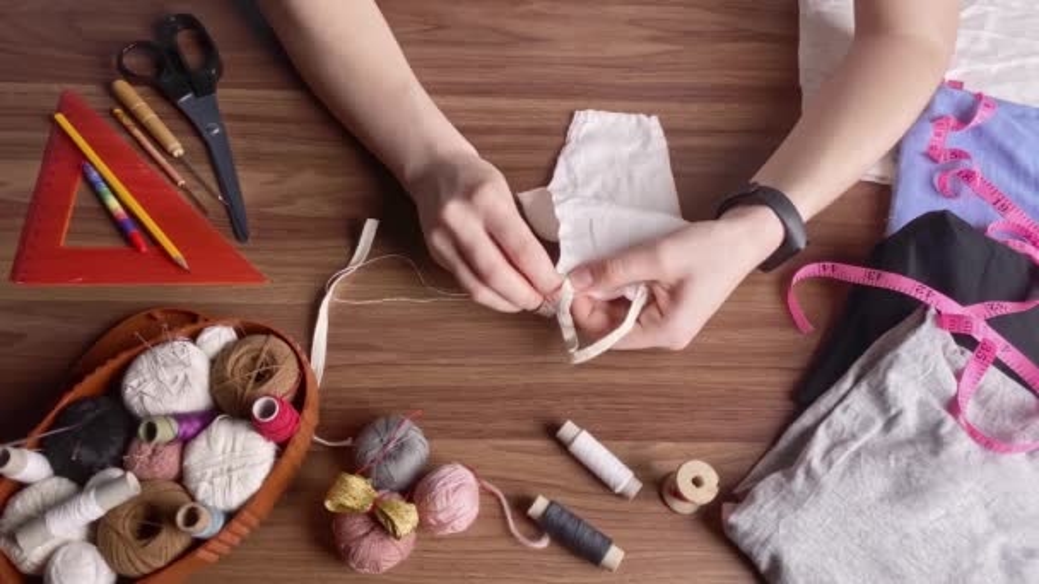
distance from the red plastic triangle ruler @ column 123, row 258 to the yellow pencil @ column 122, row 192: 6.1cm.
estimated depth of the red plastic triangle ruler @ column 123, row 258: 76.6cm.
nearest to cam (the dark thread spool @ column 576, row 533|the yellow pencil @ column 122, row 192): The dark thread spool.
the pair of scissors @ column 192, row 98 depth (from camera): 82.2cm.
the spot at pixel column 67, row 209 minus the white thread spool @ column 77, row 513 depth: 16.7cm.
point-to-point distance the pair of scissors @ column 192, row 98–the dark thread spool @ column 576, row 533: 49.2cm.
